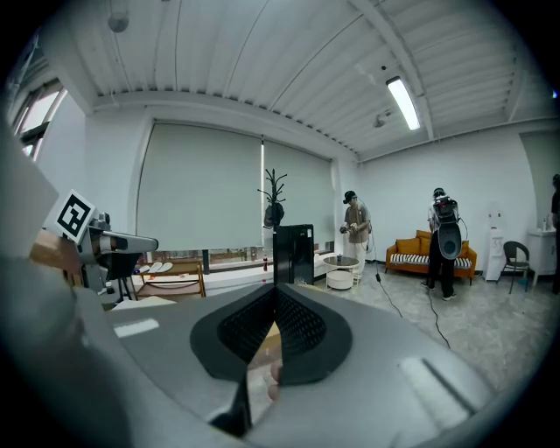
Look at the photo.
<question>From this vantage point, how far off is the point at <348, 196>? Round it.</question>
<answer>~199 centimeters.</answer>
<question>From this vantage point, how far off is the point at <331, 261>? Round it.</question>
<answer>~194 centimeters.</answer>
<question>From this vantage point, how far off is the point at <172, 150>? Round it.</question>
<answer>~136 centimeters.</answer>
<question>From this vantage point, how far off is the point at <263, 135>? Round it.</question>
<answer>~197 centimeters.</answer>
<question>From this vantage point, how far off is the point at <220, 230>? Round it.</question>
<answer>~165 centimeters.</answer>
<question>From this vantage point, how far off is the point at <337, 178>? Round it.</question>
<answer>~265 centimeters.</answer>
